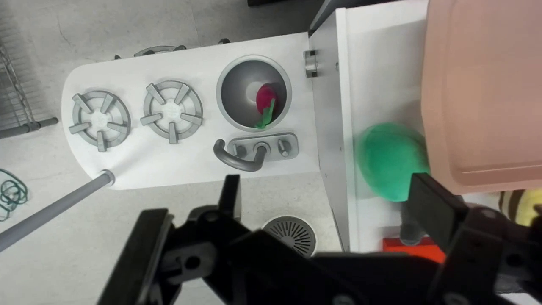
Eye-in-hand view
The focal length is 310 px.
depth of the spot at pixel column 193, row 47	1100 mm
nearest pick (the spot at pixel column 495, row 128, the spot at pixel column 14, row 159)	the spot at pixel column 495, row 128
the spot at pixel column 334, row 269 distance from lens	87 mm
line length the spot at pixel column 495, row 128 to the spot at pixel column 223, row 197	208 mm
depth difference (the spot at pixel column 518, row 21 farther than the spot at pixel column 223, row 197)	73 mm
